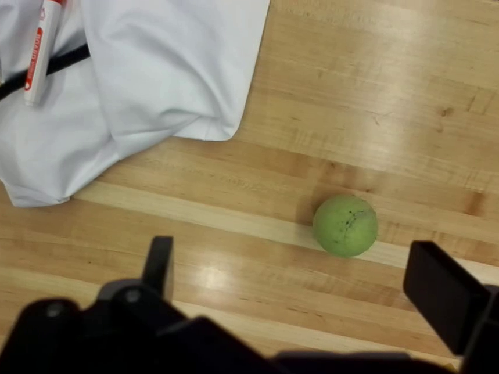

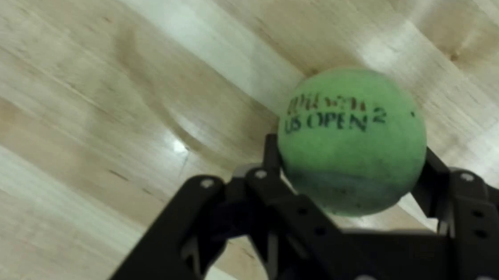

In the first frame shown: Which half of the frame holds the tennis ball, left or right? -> right
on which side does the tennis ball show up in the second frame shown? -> right
